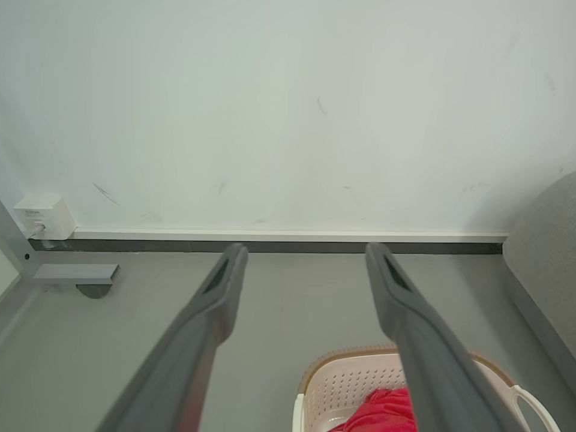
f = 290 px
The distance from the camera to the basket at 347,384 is 43.0 centimetres.
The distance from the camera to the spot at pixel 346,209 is 70.6 centimetres.
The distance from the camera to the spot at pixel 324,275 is 71.0 centimetres.
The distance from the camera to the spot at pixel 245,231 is 74.5 centimetres.
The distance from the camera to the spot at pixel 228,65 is 53.1 centimetres.
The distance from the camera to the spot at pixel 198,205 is 70.5 centimetres.
